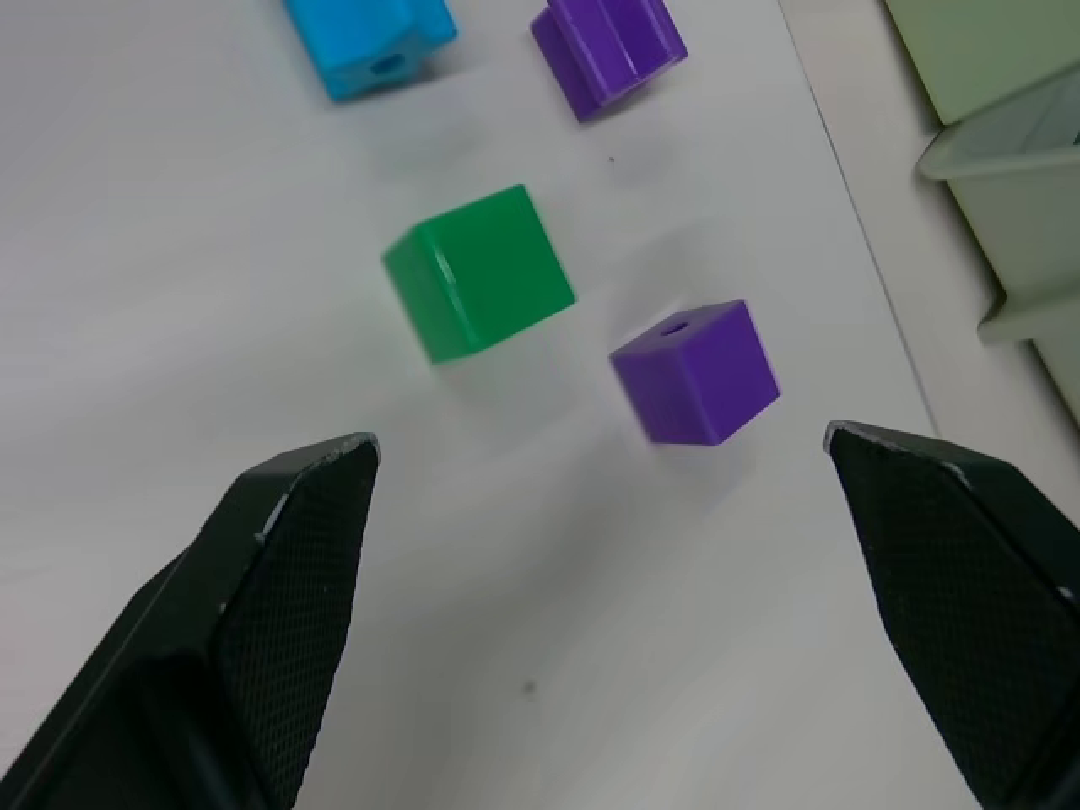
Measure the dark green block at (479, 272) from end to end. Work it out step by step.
True size ~ 3.7 cm
Opposite edges: (403, 308), (549, 241)
Size in the image = sqrt((549 - 403)**2 + (308 - 241)**2) = 161 px
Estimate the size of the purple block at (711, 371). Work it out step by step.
True size ~ 3.7 cm
Opposite edges: (633, 409), (761, 348)
Size in the image = sqrt((761 - 633)**2 + (409 - 348)**2) = 142 px
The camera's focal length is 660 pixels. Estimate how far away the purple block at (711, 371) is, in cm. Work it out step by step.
Distance = focal length * true size / size in the image = 660 * 3.7 / 142 = 17.2 cm
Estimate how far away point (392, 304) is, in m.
0.15
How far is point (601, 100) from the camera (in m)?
0.17
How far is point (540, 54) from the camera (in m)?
0.18
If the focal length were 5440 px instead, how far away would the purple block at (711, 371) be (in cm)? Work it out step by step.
Distance = focal length * true size / size in the image = 5440 * 3.7 / 142 = 141.7 cm
